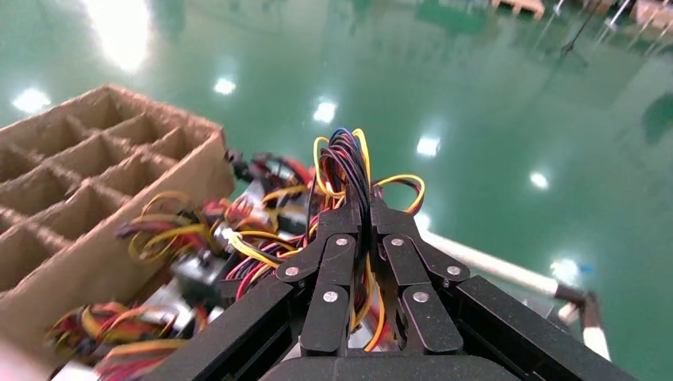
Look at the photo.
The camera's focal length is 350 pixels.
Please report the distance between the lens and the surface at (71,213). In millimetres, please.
Around 485 millimetres.
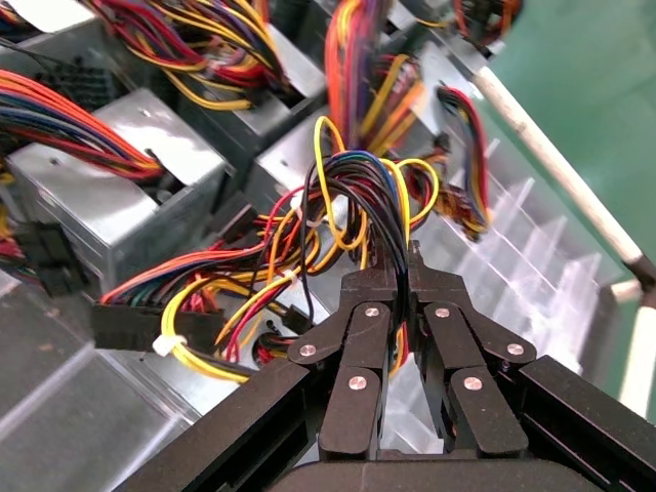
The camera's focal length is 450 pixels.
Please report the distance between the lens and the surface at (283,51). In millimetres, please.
Around 329 millimetres.
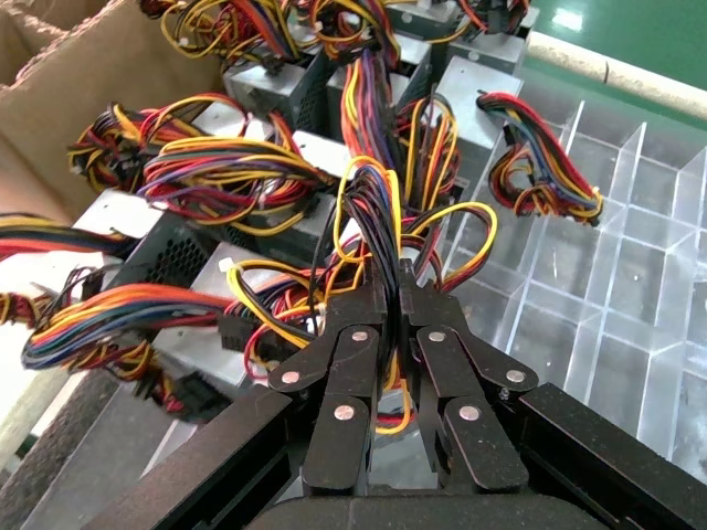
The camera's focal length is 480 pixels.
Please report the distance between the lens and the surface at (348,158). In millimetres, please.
Around 370 millimetres.
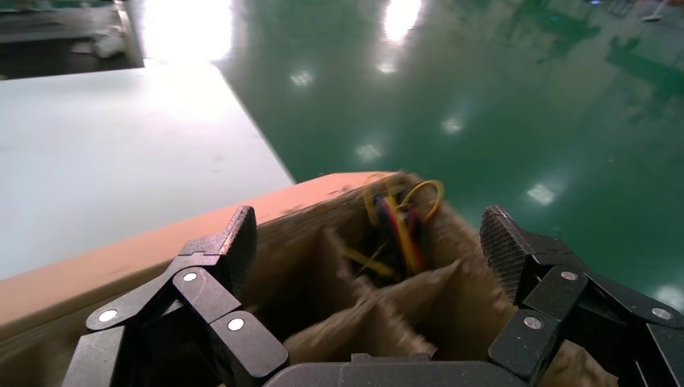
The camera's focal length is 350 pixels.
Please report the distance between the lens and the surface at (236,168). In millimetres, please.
Around 688 millimetres.
